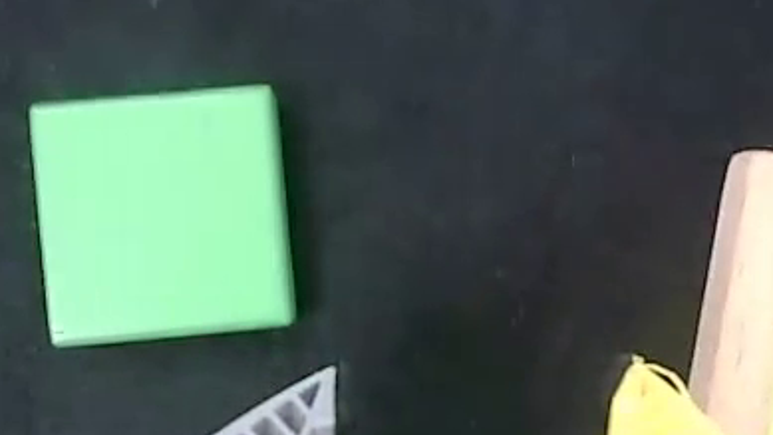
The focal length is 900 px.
The green square near column 161, row 213: how wide? Give it in metres. Answer in a sentence.
=> In reality, the green square near column 161, row 213 is 0.035 meters wide.
Along the viewing direction, how far away is the green square near column 161, row 213? Give it in metres. Answer in a sentence.
=> From where the picture was taken, the green square near column 161, row 213 is about 0.131 meters away.
